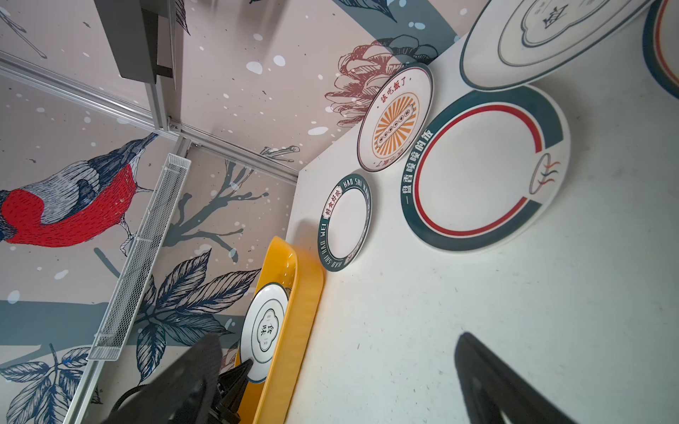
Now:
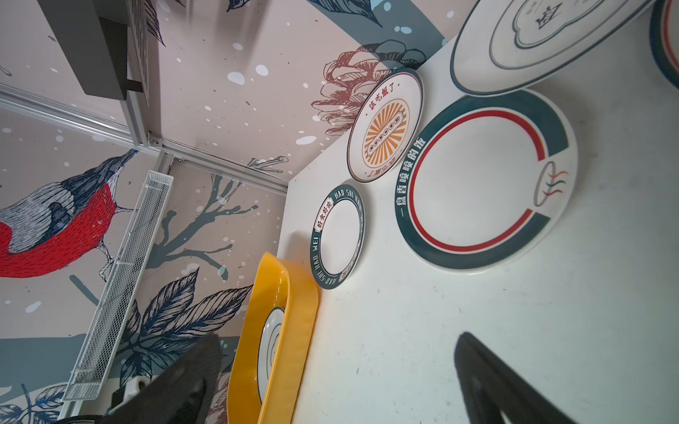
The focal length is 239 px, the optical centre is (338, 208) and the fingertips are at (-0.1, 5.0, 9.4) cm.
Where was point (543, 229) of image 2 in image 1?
[535, 214]
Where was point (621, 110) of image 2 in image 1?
[614, 107]
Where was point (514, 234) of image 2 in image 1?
[508, 220]
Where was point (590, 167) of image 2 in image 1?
[581, 159]
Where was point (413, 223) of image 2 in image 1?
[417, 210]
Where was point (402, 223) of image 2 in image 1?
[407, 209]
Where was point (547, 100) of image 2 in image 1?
[547, 96]
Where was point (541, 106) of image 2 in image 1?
[541, 101]
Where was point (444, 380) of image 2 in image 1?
[438, 352]
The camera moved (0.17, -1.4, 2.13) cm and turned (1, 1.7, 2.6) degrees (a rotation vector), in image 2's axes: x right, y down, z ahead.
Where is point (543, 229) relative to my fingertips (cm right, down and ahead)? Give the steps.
Match in image 1: (535, 214)
Lens distortion: small
With the camera's turn undone = (535, 214) rotated by (-1, -1.7, -2.6) degrees = (524, 209)
Disparity in y = 209 - 229 = -20 px
Pixels from centre = 209 - 208 = 1 px
Depth = (focal length * move down - pixels from centre * move ahead) / disparity = (239 * (-1.4) - 1 * 2.13) / (-20) = (-334.6 - 2.13) / (-20) = -336.73 / (-20) = 16.8 cm
Right of the camera = (x - centre x) * depth / focal length = (543 - 338) * 16.8 / 239 = 14.4 cm
Down from the camera = (y - centre y) * depth / focal length = (229 - 208) * 16.8 / 239 = 1.5 cm
From the fingertips = (right, down, depth) - fingertips = (14.4, 1.5, 16.8) - (-0.1, 5.0, 9.4) = (14.5, -3.5, 7.4) cm
Between the fingers? no
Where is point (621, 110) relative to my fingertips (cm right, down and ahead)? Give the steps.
Match in image 1: (614, 107)
Lens distortion: small
With the camera's turn undone = (614, 107) rotated by (-1, -1.7, -2.6) degrees = (592, 103)
Disparity in x = 592 - 621 = -29 px
Pixels from centre = 592 - 338 = 254 px
Depth = (focal length * move right - pixels from centre * move ahead) / disparity = (239 * 0.17 - 254 * 2.13) / (-29) = (40.63 - 541.02) / (-29) = -500.39 / (-29) = 17.3 cm
Right of the camera ~ 20.6 cm
Down from the camera ~ -6.6 cm
From the fingertips = (right, down, depth) - fingertips = (20.6, -6.6, 17.3) - (-0.1, 5.0, 9.4) = (20.7, -11.6, 7.9) cm
Between the fingers? no
